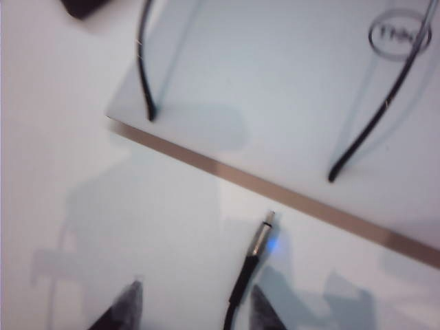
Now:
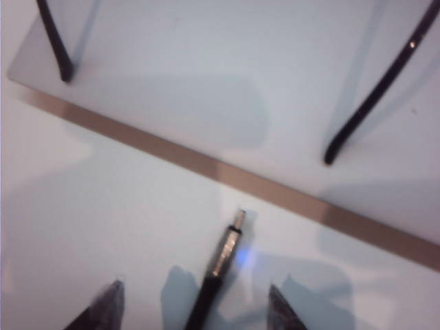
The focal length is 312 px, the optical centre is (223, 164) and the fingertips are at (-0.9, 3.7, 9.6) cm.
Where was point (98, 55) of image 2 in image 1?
[174, 103]
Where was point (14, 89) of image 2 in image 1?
[106, 122]
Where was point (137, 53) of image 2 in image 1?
[201, 103]
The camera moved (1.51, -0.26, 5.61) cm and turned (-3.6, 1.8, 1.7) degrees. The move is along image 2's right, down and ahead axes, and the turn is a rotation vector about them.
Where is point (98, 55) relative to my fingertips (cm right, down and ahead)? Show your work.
Same point in image 1: (174, 103)
Lens distortion: small
With the camera's turn undone = (174, 103) rotated by (3.6, -1.8, -1.7) degrees = (161, 84)
Parallax in x = 161 − 98 = 63 px
Pixels from centre = 161 − 223 = -62 px
Depth = (focal length × move right − pixels from centre × move ahead) / parallax = (312 × 1.51 − (-62) × 5.61) / 63 = (471.12 − (-347.82)) / 63 = 818.94 / 63 = 13.0 cm
Right of the camera = (x − centre x) × depth / focal length = (98 − 223) × 13.0 / 312 = -5.2 cm
Down from the camera = (y − centre y) × depth / focal length = (55 − 164) × 13.0 / 312 = -4.5 cm
From the fingertips = (right, down, depth) − fingertips = (-5.2, -4.5, 13.0) − (-0.9, 3.7, 9.6) = (-4.3, -8.2, 3.4) cm
Between the fingers? no
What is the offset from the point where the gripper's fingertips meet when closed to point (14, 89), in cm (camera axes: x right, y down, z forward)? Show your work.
Same point in image 1: (106, 122)
Lens distortion: small
With the camera's turn undone = (106, 122) rotated by (3.6, -1.8, -1.7) degrees = (92, 105)
Parallax in x = 92 − 14 = 78 px
Pixels from centre = 92 − 223 = -131 px
Depth = (focal length × move right − pixels from centre × move ahead) / parallax = (312 × 1.51 − (-131) × 5.61) / 78 = (471.12 − (-734.91)) / 78 = 1206.03 / 78 = 15.5 cm
Right of the camera = (x − centre x) × depth / focal length = (14 − 223) × 15.5 / 312 = -10.4 cm
Down from the camera = (y − centre y) × depth / focal length = (89 − 164) × 15.5 / 312 = -3.7 cm
From the fingertips = (right, down, depth) − fingertips = (-10.4, -3.7, 15.5) − (-0.9, 3.7, 9.6) = (-9.5, -7.4, 5.9) cm
Between the fingers? no
